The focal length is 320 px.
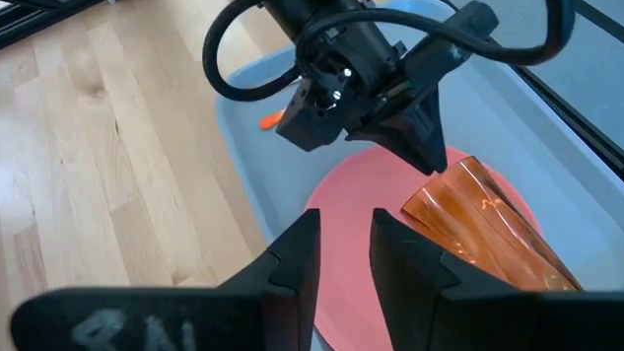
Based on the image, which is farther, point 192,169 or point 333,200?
point 192,169

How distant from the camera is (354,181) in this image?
374mm

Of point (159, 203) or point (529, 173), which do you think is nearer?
point (529, 173)

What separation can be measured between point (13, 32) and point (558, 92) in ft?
2.77

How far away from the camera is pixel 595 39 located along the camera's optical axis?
42.9cm

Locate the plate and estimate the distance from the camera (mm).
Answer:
(342, 209), 364 mm

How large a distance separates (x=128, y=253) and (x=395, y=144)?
1.102 feet

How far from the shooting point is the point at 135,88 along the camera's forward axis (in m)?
0.49

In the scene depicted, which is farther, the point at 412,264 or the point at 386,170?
the point at 386,170

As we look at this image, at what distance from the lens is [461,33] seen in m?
0.18

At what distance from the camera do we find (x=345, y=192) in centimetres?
37.0

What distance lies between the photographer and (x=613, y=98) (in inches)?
15.35

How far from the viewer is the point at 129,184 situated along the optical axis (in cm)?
42.4

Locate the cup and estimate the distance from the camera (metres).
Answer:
[490,230], 0.272 metres

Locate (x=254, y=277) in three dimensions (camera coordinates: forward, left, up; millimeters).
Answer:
(63, 11, -20)

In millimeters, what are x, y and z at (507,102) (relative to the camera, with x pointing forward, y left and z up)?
(394, -239, 90)

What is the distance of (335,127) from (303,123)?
0.03 meters

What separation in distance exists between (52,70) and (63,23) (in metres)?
0.11

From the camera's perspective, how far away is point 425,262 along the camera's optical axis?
7.0 cm
